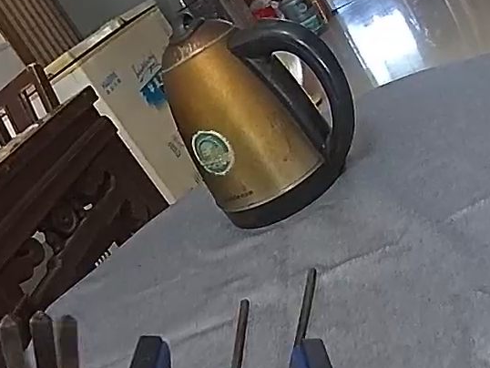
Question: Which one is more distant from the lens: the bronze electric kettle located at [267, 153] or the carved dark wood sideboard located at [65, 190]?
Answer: The carved dark wood sideboard.

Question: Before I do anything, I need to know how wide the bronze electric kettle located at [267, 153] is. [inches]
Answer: Approximately 7 in.

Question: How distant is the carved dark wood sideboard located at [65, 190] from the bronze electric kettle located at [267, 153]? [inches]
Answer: Approximately 19 in.

